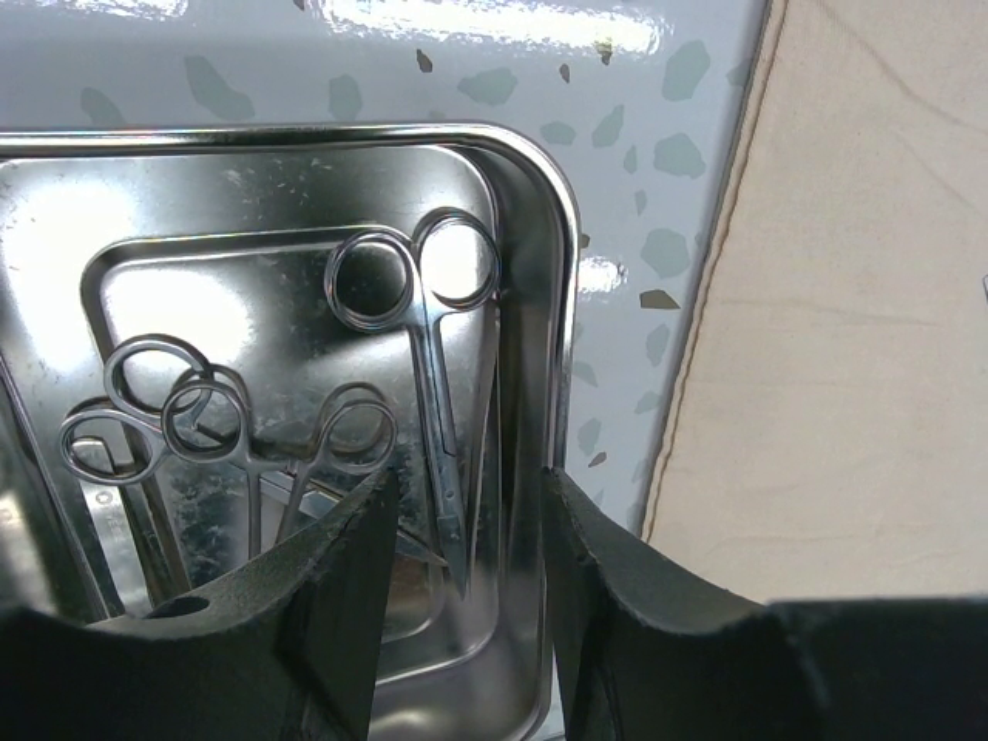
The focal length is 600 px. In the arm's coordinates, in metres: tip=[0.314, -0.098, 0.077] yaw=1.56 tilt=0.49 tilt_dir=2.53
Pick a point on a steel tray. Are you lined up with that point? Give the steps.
Steel tray: pixel (567, 292)
Spot straight below the gripper: (424, 372)
Offset right in the image ≈ 0.032 m
Offset up in the image ≈ 0.038 m
Image right, in the arm's axes = (cos(yaw), sin(yaw)) = (cos(1.56), sin(1.56)) = (0.011, 1.000)
Image up, in the arm's axes = (-sin(yaw), cos(yaw)) = (-1.000, 0.011)
Move = offset right × image right + offset up × image up = 0.032 × (0.011, 1.000) + 0.038 × (-1.000, 0.011) = (-0.038, 0.032) m
Goal = tip + move = (0.314, -0.098) + (-0.038, 0.032) = (0.276, -0.066) m
Distance to move = √((-0.038)² + 0.032²) = 0.050 m
Lined up (within 0.02 m)? 0.050 ≥ 0.02, so no
